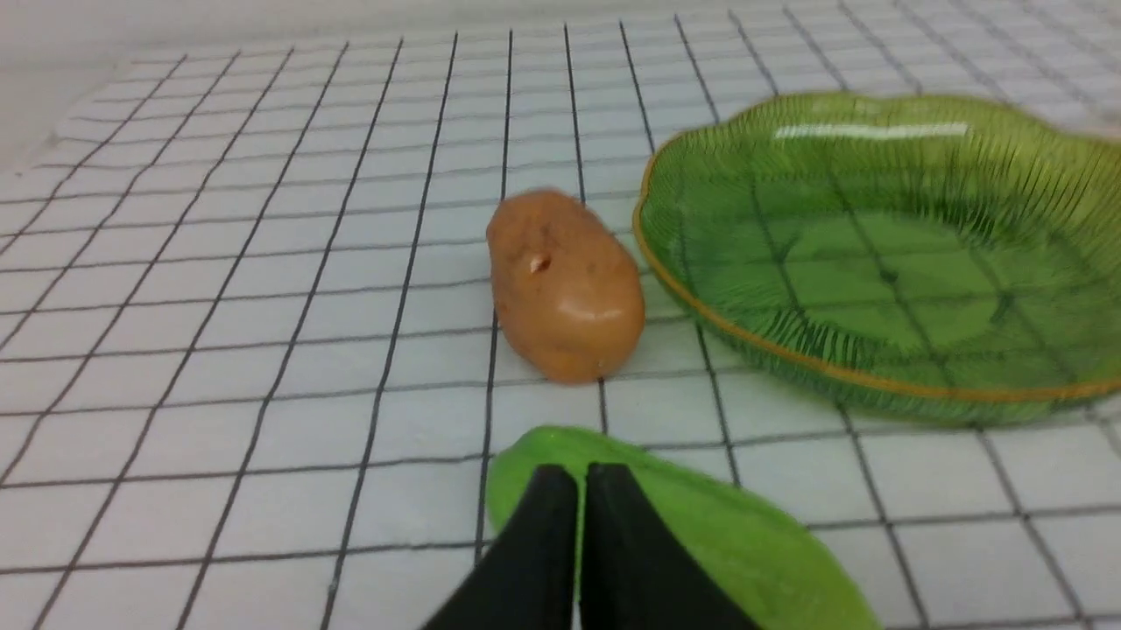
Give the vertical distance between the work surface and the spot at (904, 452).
0.0cm
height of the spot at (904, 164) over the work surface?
1.8cm
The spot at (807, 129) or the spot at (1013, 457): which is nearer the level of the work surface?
the spot at (1013, 457)
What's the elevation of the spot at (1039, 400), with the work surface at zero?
3.0cm
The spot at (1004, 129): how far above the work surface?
3.8cm
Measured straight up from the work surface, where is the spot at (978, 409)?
2.5cm
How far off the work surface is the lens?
23.6cm
